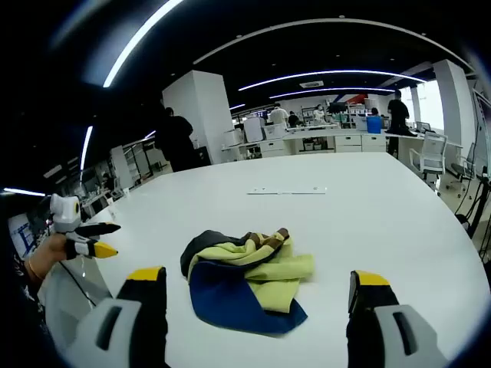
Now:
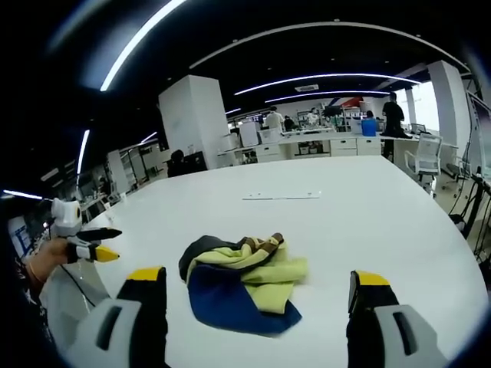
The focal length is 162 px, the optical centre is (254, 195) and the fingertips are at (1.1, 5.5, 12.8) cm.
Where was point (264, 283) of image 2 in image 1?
[268, 280]
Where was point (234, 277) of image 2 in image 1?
[237, 274]
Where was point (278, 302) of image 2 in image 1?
[283, 300]
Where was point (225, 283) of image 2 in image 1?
[227, 280]
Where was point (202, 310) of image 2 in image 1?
[203, 308]
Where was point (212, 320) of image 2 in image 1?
[214, 319]
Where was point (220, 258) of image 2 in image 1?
[223, 254]
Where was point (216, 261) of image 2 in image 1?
[219, 257]
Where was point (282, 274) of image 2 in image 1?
[287, 272]
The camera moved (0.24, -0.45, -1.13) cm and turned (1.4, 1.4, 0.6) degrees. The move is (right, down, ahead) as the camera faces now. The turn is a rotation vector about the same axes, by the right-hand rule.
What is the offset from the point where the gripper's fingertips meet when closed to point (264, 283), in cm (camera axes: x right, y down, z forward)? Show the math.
Same point in image 1: (268, 280)
Lens distortion: too large to triangulate
Estimated depth: about 25.6 cm
Right of the camera: about 1.8 cm
Down from the camera: about 15.5 cm
From the fingertips = (right, down, depth) - fingertips = (1.8, 15.5, 25.6) - (1.1, 5.5, 12.8) = (0.7, 10.0, 12.8) cm
Between the fingers? no
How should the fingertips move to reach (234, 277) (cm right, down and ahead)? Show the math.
Same point in image 1: (237, 274)
Lens distortion: small
Corrected for the turn = (237, 274) rotated by (-1.4, -1.4, -0.6) degrees = (234, 279)
Disparity in y = 279 - 277 = 2 px, too small to triangulate
Estimated depth: about 25.5 cm
Right of the camera: about -3.5 cm
Down from the camera: about 14.4 cm
From the fingertips = (right, down, depth) - fingertips = (-3.5, 14.4, 25.5) - (1.1, 5.5, 12.8) = (-4.6, 8.9, 12.7) cm
Between the fingers? no
